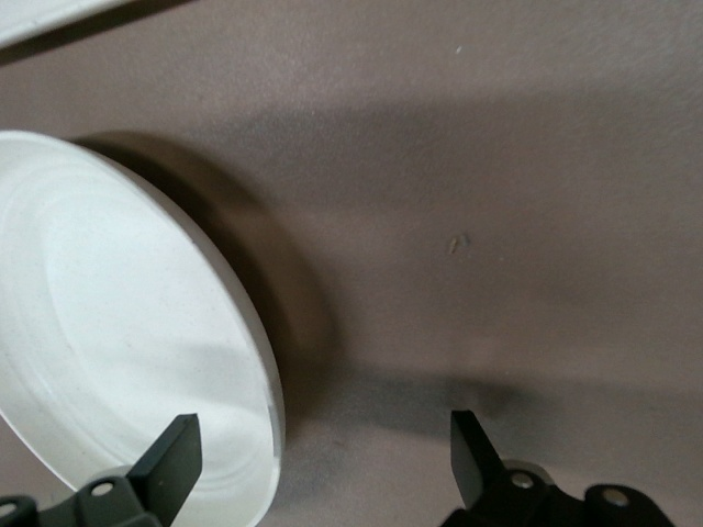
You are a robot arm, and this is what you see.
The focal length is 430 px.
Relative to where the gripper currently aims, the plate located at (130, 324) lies 0.097 metres left and 0.026 metres up.
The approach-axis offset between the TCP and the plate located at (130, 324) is 0.044 metres.
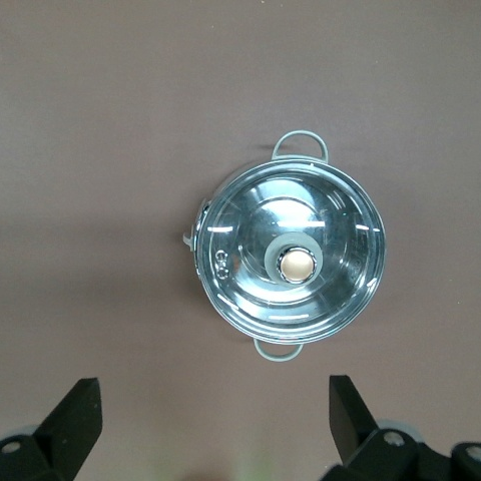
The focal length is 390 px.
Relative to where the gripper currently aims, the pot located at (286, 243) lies 0.066 metres right and 0.025 metres up.
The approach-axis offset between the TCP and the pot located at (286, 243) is 0.292 metres.
